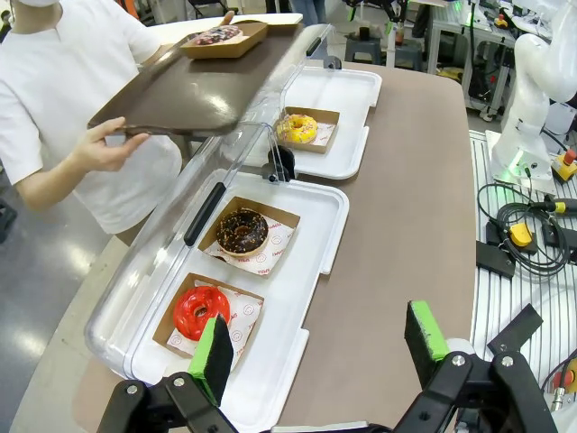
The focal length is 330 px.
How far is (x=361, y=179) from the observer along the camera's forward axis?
659mm

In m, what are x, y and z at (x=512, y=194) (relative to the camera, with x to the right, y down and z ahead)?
(0.637, -0.074, 0.770)

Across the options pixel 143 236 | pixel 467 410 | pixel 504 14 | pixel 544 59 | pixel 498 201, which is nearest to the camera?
pixel 143 236

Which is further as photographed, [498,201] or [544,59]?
[498,201]

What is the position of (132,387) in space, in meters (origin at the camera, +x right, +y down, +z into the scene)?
(-0.050, 0.054, 0.088)

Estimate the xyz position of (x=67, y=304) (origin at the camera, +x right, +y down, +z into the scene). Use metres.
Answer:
(-1.248, 0.476, 1.518)

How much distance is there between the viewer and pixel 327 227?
1.913ft

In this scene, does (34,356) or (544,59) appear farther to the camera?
(34,356)

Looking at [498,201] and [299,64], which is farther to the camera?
[498,201]

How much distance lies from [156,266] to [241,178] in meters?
0.339

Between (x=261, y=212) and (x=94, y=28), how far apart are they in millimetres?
507

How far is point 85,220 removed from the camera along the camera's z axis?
190.3 centimetres

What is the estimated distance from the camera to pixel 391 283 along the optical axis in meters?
0.514

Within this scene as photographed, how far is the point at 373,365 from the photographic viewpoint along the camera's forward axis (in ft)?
1.434

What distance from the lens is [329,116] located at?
0.761 m

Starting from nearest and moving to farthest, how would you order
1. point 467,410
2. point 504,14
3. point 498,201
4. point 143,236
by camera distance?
1. point 143,236
2. point 467,410
3. point 498,201
4. point 504,14

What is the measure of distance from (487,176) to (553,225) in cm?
24.7

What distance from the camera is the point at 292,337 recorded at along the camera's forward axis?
1.519 ft

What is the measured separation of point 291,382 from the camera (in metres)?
0.415

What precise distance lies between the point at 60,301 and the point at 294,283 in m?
1.696

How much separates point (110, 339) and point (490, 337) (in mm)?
684

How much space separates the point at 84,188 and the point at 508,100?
2392mm

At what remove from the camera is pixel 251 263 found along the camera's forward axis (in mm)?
542
